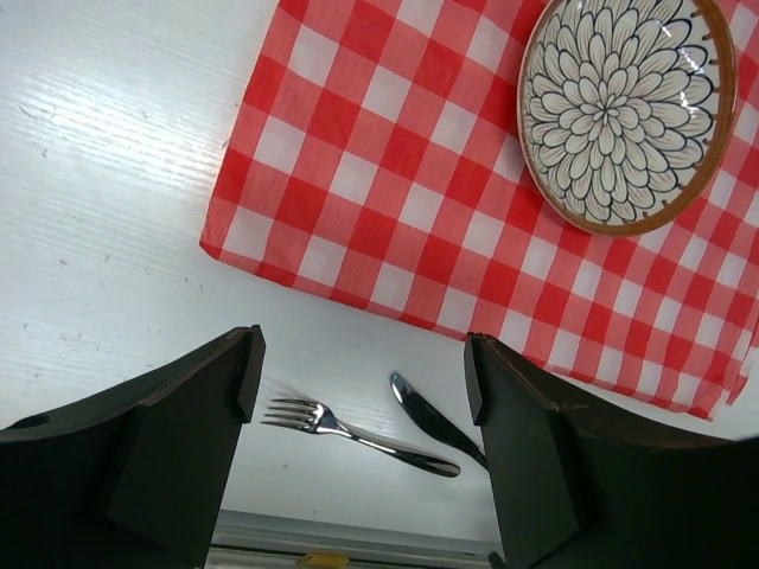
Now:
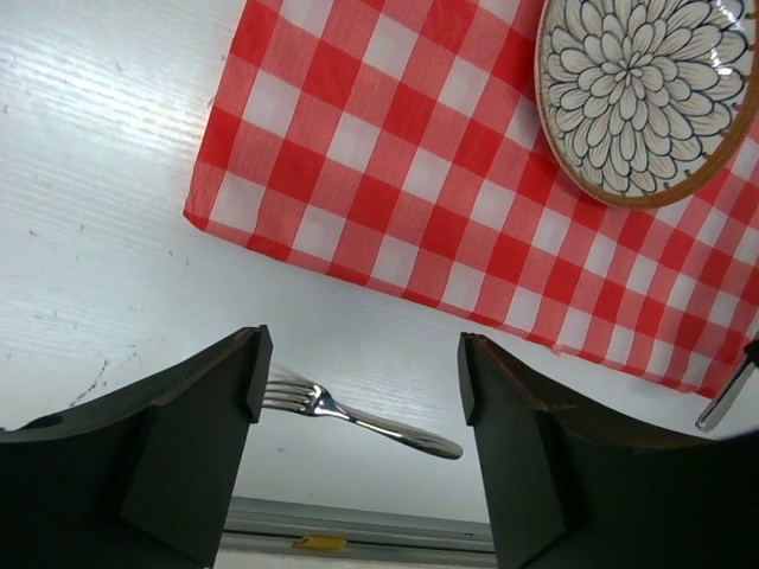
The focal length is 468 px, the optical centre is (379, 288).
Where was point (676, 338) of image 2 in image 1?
[664, 359]
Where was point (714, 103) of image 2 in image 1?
[686, 139]
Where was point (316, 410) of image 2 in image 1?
[319, 428]
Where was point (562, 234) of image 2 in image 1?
[550, 260]
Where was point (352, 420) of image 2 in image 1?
[354, 438]
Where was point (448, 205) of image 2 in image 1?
[442, 235]
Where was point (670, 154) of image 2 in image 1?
[648, 186]
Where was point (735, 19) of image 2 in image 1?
[698, 66]
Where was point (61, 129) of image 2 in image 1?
[92, 170]
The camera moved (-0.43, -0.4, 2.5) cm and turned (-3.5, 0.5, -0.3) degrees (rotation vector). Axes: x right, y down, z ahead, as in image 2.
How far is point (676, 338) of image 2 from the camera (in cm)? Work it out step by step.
Match in image 1: (664, 359)
Lens distortion: small
With the camera's turn undone = (664, 359) rotated by (3.5, -0.5, 0.3) degrees = (656, 331)
Disparity in x = 656 − 676 = -20 px
Pixels from centre = 656 − 379 = 277 px
Depth = (focal length × move right − pixels from centre × move ahead) / disparity = (468 × (-0.43) − 277 × 2.5) / (-20) = (-201.24 − 692.5) / (-20) = -893.74 / (-20) = 44.7 cm
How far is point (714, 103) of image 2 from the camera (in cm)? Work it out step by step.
Match in image 1: (686, 139)
Lens distortion: small
With the camera's turn undone = (686, 139) rotated by (3.5, -0.5, 0.3) degrees = (688, 109)
Disparity in x = 688 − 714 = -26 px
Pixels from centre = 688 − 379 = 309 px
Depth = (focal length × move right − pixels from centre × move ahead) / disparity = (468 × (-0.43) − 309 × 2.5) / (-26) = (-201.24 − 772.5) / (-26) = -973.74 / (-26) = 37.5 cm
